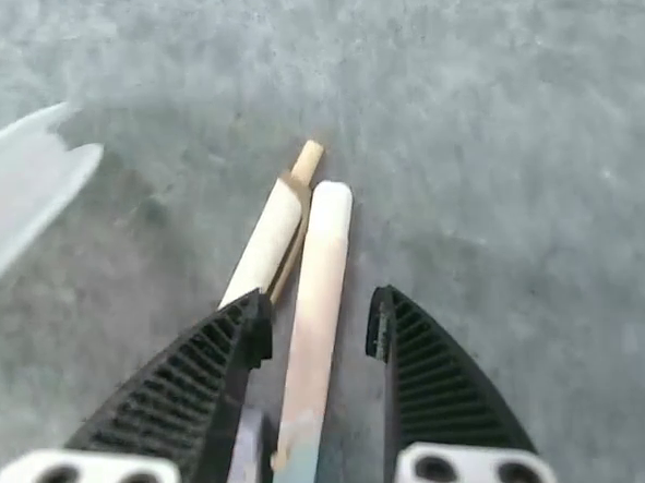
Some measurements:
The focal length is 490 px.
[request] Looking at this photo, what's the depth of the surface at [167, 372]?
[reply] roughly 10.1 cm
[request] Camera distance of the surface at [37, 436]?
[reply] roughly 14.6 cm
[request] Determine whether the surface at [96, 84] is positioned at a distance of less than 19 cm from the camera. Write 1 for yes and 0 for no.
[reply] 1
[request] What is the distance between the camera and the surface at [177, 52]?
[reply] roughly 14.1 cm
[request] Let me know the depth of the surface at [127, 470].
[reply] roughly 7.5 cm
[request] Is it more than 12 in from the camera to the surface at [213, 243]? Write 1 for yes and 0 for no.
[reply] 0
